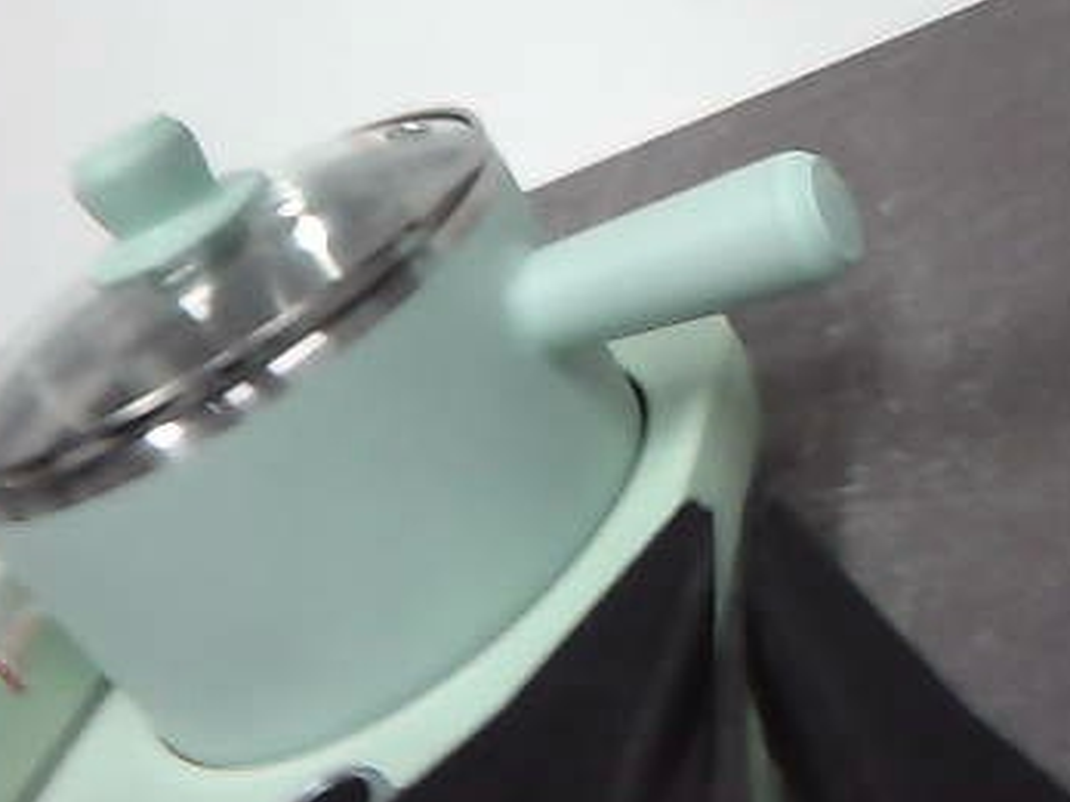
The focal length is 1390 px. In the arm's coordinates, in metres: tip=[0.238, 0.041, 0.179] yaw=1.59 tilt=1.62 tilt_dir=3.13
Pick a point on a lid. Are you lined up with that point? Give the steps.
Lid: pixel (220, 285)
Going straight down, the gripper lands: below the picture
Gap right in the picture: about -0.131 m
Gap up in the picture: about 0.203 m
Picture right, in the arm's axes = (cos(yaw), sin(yaw)) = (cos(1.59), sin(1.59)) = (-0.019, 1.000)
Picture up, in the arm's axes = (-sin(yaw), cos(yaw)) = (-1.000, -0.019)
Move = gap right * picture right + gap up * picture up = -0.131 * (-0.019, 1.000) + 0.203 * (-1.000, -0.019) = (-0.201, -0.135) m
Target = tip + move = (0.238, 0.041) + (-0.201, -0.135) = (0.037, -0.094) m
Distance to move = sqrt((-0.201)^2 + (-0.135)^2) = 0.242 m
Lined up (within 0.02 m)? 0.242 >= 0.02, so no
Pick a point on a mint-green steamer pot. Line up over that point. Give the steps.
Mint-green steamer pot: pixel (322, 424)
Going straight down, the gripper lands: below the picture
Gap right in the picture: about -0.112 m
Gap up in the picture: about 0.166 m
Picture right, in the arm's axes = (cos(yaw), sin(yaw)) = (cos(1.59), sin(1.59)) = (-0.019, 1.000)
Picture up, in the arm's axes = (-sin(yaw), cos(yaw)) = (-1.000, -0.019)
Move = gap right * picture right + gap up * picture up = -0.112 * (-0.019, 1.000) + 0.166 * (-1.000, -0.019) = (-0.164, -0.115) m
Target = tip + move = (0.238, 0.041) + (-0.164, -0.115) = (0.074, -0.074) m
Distance to move = sqrt((-0.164)^2 + (-0.115)^2) = 0.200 m
Lined up before the move (within 0.02 m)? 0.200 >= 0.02, so no
